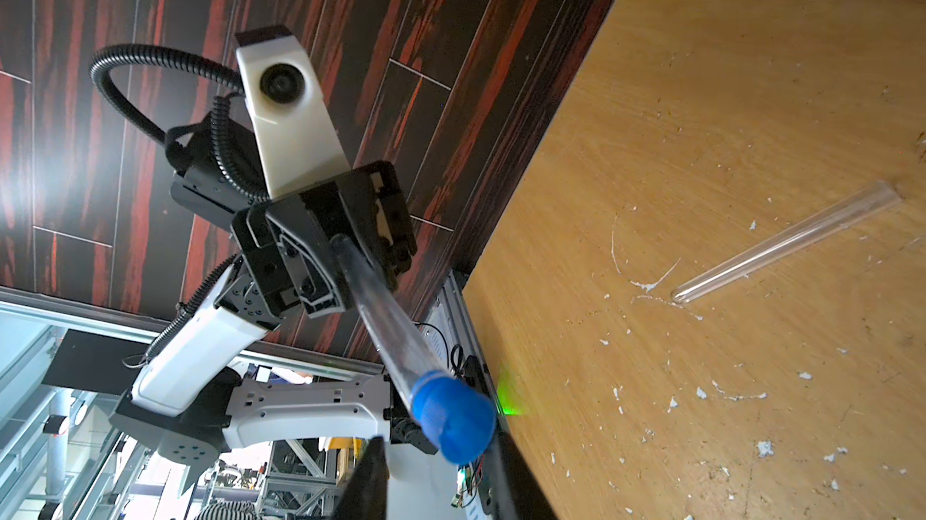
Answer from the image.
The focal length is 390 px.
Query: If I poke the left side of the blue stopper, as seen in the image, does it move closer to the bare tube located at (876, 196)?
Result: Yes.
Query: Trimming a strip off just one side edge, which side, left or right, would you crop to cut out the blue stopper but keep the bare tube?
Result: Left.
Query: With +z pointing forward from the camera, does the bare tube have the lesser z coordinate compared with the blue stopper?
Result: No.
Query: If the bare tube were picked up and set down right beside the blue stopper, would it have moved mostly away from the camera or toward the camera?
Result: Toward the camera.
